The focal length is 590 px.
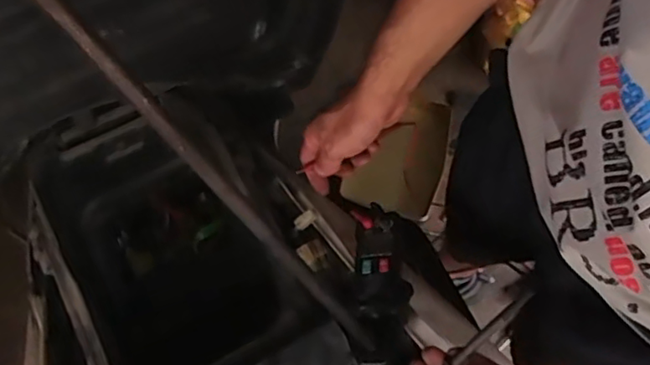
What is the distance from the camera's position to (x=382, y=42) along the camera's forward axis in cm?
47.8

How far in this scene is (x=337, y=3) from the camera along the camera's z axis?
1.454 feet

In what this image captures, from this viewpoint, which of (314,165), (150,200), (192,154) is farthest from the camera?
(150,200)

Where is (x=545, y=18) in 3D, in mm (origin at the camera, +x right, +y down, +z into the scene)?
(160, -119, 425)

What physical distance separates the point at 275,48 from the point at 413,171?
0.920 m

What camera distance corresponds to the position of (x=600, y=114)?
0.322 m

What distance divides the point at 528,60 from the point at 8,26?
345 millimetres

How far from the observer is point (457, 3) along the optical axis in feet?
1.456

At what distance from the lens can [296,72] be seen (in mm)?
564

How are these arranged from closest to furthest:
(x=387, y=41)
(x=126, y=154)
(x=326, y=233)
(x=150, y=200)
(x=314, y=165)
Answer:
(x=387, y=41), (x=314, y=165), (x=326, y=233), (x=126, y=154), (x=150, y=200)

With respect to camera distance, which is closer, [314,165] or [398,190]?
[314,165]

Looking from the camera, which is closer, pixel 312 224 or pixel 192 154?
pixel 192 154

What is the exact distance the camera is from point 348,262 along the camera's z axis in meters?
0.662

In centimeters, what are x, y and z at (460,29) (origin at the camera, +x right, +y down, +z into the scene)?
(10.8, -12.2, 46.9)

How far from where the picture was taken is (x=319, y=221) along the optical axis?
0.678 meters

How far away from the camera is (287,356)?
0.583 m

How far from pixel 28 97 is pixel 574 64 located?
1.141 ft

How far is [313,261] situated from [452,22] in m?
0.313

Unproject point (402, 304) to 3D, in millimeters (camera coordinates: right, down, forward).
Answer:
(75, 118, 568)

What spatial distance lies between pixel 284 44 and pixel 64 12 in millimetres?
253

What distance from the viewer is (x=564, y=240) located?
368 millimetres

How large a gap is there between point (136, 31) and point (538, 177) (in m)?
0.282

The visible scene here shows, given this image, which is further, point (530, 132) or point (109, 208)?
point (109, 208)
